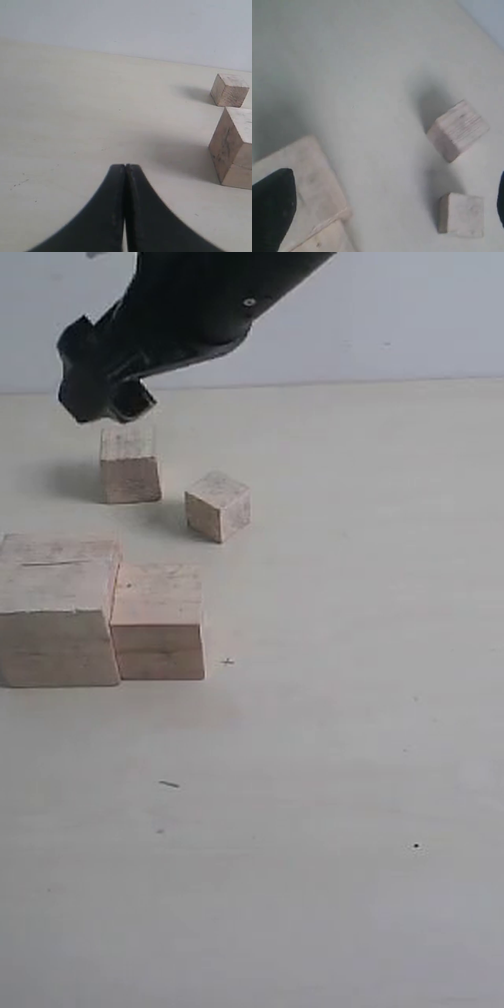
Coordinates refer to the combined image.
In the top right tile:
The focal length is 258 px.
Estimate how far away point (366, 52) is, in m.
0.403
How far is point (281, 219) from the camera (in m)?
0.106
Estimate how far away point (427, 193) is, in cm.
32.2
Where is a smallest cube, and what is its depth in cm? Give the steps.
Position in the image: (460, 212)
Edges: (437, 212), (483, 217)
Size in pixels = √((483 - 437)² + (217 - 212)²) = 46 px
Physical size ≈ 5.4 cm
Distance from the camera = focal length × physical size / size in pixels = 258 × 5.4 / 46 = 30.3 cm
